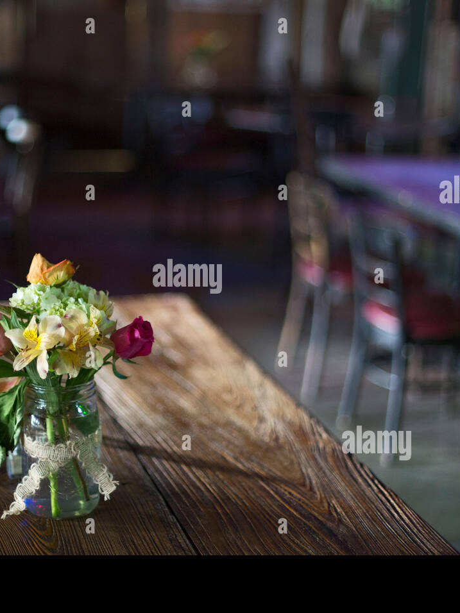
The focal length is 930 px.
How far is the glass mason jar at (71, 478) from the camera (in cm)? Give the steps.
Opposite edges: (59, 388), (61, 519)
Real size ≈ 19.0 cm
Apparent size = √((61 - 59)² + (519 - 388)²) = 131 px
Distance from the camera = focal length · real size / apparent size = 930 · 19.0 / 131 = 134.9 cm
